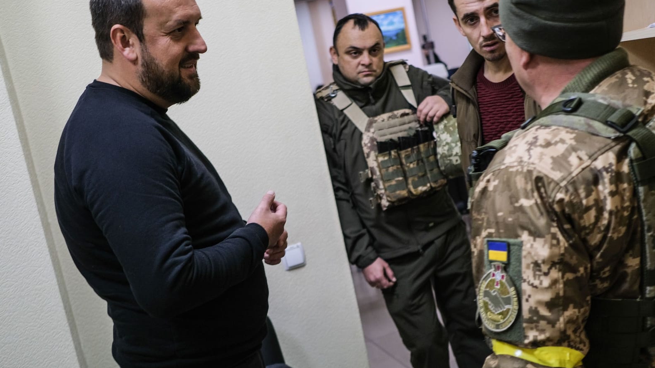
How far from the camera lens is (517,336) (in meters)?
0.94

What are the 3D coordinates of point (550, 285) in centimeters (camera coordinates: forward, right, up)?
(90, 34, -16)

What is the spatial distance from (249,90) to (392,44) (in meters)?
3.39

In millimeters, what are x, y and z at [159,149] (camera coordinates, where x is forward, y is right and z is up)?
(1112, -312, 63)

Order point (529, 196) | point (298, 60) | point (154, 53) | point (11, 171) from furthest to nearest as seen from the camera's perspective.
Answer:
point (298, 60), point (11, 171), point (154, 53), point (529, 196)

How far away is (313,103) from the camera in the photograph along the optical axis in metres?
2.23

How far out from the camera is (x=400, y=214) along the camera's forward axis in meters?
2.35

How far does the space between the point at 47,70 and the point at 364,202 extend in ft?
4.01

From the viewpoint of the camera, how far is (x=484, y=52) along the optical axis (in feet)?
6.36

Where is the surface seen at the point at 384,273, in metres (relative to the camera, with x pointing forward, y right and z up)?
(2.34, 0.23, -0.36)

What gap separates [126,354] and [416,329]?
52.1 inches

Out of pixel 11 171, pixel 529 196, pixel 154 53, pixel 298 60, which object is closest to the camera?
pixel 529 196

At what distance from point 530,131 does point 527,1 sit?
0.72ft

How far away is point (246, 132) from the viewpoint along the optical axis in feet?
7.18

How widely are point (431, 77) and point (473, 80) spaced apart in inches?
17.3

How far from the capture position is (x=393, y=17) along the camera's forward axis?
5178mm

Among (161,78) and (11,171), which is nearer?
(161,78)

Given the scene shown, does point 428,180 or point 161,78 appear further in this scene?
point 428,180

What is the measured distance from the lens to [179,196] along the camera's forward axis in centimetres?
112

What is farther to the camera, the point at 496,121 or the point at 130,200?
the point at 496,121

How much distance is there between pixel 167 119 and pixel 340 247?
111 cm

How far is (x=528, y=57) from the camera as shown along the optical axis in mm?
1038

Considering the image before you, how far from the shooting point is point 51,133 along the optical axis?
2025 mm
